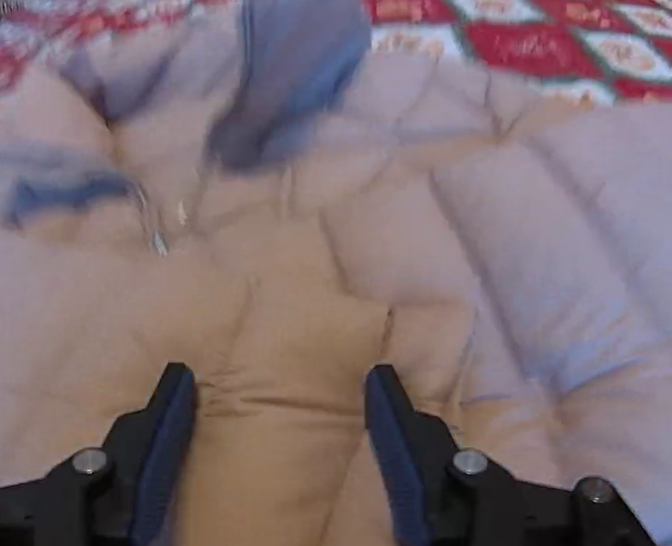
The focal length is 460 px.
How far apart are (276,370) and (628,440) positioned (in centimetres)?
10.0

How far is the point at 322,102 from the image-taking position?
9.33 inches

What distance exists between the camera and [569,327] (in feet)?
0.388

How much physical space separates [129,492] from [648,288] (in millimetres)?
144

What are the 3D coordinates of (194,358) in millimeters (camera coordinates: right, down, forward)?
(-42, 26, 129)

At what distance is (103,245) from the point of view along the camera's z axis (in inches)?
7.86

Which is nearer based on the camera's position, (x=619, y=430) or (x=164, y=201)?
(x=619, y=430)

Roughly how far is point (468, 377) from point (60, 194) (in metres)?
0.230

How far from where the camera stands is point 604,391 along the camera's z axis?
4.17 inches

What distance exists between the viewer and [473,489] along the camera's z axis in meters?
0.072

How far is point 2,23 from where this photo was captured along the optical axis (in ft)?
3.026

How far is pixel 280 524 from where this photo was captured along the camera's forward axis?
96 mm

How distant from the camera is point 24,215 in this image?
21.8 cm

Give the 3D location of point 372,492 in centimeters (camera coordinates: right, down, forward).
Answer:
(1.0, 5.3, 10.0)

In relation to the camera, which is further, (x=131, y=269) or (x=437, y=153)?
(x=437, y=153)

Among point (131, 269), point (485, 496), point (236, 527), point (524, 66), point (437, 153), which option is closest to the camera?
point (485, 496)

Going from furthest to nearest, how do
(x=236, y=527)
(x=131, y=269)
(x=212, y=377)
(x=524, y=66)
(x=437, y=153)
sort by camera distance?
(x=524, y=66) > (x=437, y=153) > (x=131, y=269) > (x=212, y=377) > (x=236, y=527)

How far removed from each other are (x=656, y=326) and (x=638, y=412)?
26mm

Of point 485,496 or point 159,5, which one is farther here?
point 159,5

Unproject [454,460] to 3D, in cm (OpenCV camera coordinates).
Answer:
(2.4, 3.6, 8.0)

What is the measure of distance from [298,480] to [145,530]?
0.044m

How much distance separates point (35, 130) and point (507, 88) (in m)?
0.273

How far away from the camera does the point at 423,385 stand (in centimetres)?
11.9
